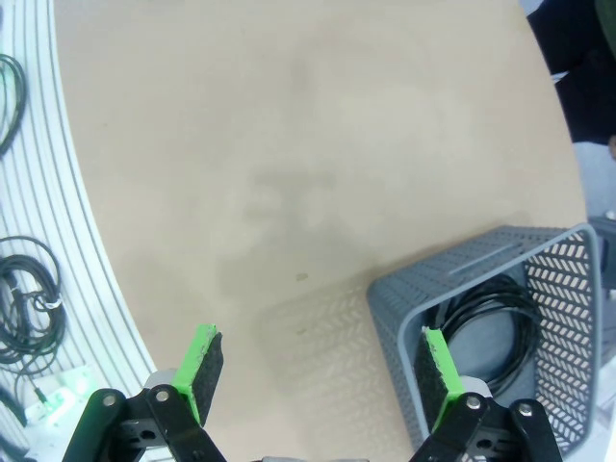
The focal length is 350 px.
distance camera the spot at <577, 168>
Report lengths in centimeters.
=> It's about 37.8 centimeters away.
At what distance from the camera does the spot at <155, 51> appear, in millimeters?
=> Close to 310 millimeters.
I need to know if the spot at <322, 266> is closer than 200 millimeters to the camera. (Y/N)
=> N
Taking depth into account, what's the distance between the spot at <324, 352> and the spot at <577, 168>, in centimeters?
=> Close to 41.5 centimeters.
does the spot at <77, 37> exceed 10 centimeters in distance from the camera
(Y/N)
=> Y
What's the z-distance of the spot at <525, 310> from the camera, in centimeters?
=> Roughly 33.8 centimeters.
